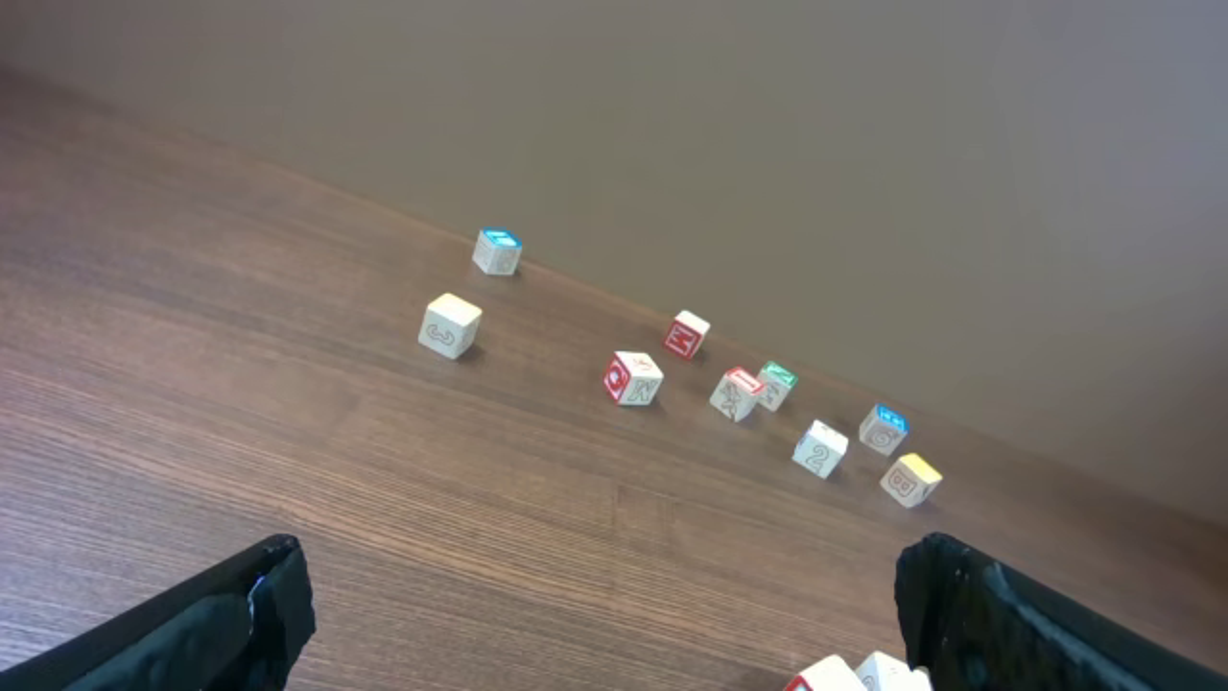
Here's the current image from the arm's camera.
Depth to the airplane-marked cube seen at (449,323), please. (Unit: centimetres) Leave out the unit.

42.2

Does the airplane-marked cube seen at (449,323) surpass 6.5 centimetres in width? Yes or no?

no

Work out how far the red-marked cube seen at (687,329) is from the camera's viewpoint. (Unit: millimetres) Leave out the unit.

569

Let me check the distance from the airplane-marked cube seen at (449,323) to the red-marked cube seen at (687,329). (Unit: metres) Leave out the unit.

0.231

